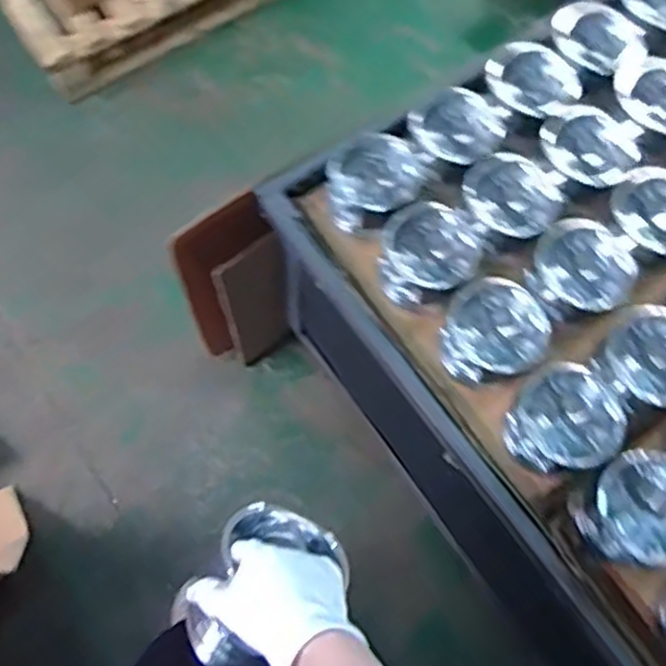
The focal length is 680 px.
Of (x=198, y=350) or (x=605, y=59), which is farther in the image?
(x=198, y=350)

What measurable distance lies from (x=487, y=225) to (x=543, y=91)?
223 millimetres

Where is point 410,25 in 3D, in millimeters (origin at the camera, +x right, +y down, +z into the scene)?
(211, -839, 1853)

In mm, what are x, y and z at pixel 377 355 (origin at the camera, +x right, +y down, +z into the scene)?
(58, 29, 889)

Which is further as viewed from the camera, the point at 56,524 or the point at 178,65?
the point at 178,65

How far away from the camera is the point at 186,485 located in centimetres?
146.9

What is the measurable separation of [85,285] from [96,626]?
0.83 metres

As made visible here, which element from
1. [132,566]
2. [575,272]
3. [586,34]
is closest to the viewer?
[575,272]

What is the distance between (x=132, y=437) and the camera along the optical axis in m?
1.50

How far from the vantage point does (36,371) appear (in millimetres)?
1525

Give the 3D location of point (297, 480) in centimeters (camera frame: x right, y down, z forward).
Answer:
(-7.9, 32.2, 149.7)

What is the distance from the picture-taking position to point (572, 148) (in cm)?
93.3

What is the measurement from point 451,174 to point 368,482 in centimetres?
80.4

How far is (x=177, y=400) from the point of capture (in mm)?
1512

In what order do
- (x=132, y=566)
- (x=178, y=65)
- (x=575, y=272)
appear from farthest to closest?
(x=178, y=65) > (x=132, y=566) > (x=575, y=272)

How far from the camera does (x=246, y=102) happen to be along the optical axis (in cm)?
180.8

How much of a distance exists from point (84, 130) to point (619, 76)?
4.481 feet

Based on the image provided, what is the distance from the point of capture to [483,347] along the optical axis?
80.5 centimetres

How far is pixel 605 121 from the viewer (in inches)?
36.21

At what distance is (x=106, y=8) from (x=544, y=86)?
125.8 cm

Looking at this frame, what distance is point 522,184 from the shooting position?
2.906 feet

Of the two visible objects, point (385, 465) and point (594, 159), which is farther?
point (385, 465)

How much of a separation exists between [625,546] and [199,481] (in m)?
0.95
